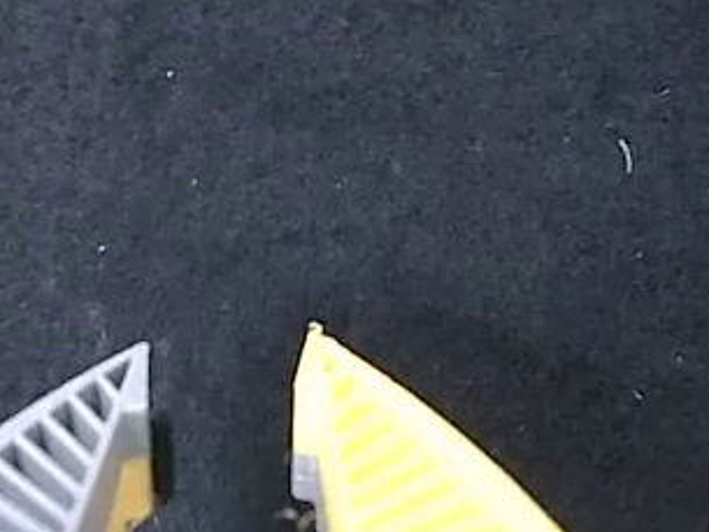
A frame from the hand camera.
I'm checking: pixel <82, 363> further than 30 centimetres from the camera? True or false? false
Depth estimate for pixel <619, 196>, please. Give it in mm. Roughly 152 millimetres from the viewpoint.
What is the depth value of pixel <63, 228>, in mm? Maybe 150 millimetres.
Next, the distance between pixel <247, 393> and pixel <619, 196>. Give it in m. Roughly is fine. They're about 0.06 metres apart.
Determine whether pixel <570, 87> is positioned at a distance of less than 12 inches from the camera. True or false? true
